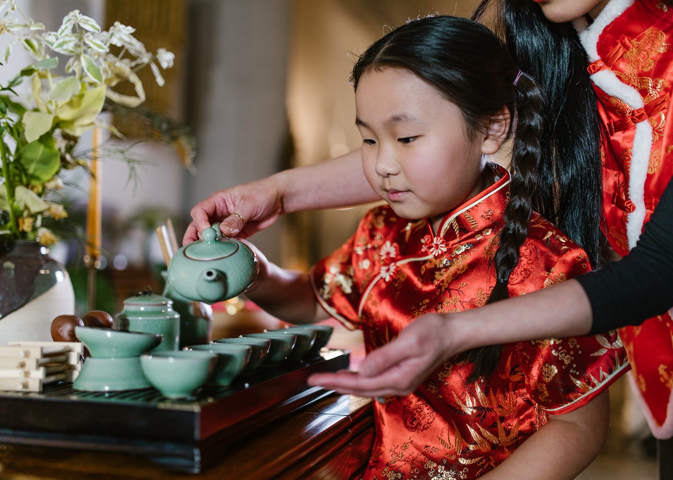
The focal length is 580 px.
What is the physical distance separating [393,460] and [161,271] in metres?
0.67

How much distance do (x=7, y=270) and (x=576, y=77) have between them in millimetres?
1066

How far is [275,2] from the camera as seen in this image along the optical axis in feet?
14.3

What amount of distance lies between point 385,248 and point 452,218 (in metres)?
0.18

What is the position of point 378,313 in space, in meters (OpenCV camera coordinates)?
(0.08, 0.14, 1.10)

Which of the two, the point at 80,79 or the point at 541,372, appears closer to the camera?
the point at 541,372

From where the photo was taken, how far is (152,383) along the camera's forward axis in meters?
0.69

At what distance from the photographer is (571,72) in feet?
3.43

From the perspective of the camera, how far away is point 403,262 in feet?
3.64

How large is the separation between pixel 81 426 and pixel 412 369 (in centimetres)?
39

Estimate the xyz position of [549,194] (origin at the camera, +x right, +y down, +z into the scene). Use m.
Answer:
(0.40, -0.09, 1.09)

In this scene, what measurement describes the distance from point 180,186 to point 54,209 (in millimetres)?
2961

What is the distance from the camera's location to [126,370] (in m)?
0.73

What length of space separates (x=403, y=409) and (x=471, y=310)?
1.35ft

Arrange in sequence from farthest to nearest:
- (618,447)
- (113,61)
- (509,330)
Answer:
(618,447) > (113,61) > (509,330)

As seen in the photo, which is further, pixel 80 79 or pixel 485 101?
pixel 80 79

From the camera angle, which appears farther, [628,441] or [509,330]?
[628,441]

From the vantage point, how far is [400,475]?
0.96 m

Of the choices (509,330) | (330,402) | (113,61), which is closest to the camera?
(509,330)

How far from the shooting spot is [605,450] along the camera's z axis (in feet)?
9.57

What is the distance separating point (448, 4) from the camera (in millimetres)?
4434

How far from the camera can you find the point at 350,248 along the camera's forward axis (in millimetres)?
1258

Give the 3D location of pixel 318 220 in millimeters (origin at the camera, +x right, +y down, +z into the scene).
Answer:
(-152, -169, 4883)
